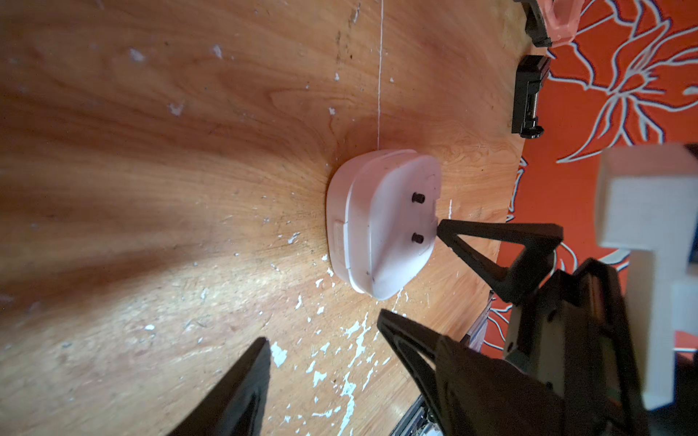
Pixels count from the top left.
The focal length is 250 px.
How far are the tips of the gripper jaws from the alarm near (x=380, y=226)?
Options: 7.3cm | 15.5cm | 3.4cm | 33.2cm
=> 7.3cm
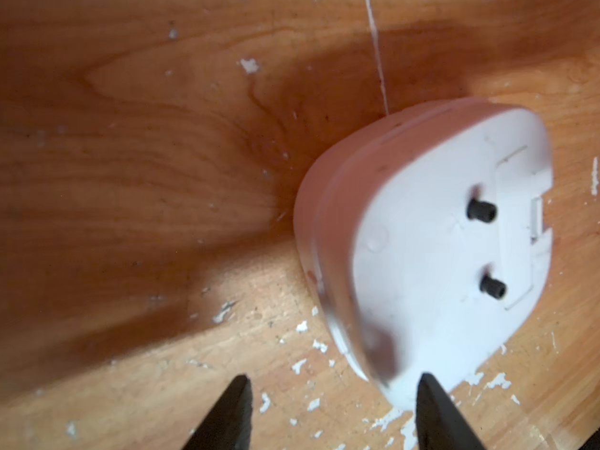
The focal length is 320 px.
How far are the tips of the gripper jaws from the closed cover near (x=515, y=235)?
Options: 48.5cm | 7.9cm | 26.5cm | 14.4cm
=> 7.9cm
